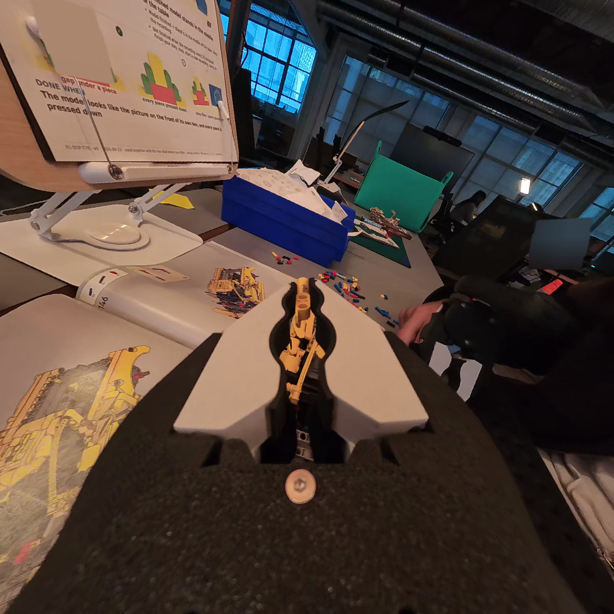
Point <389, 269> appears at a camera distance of 73.2 cm.
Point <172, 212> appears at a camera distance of 51.7 cm.
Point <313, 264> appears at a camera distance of 56.3 cm.
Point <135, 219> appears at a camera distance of 42.6 cm.
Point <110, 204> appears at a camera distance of 44.3 cm.
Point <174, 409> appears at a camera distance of 6.8 cm.
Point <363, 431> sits 6.6 cm from the camera.
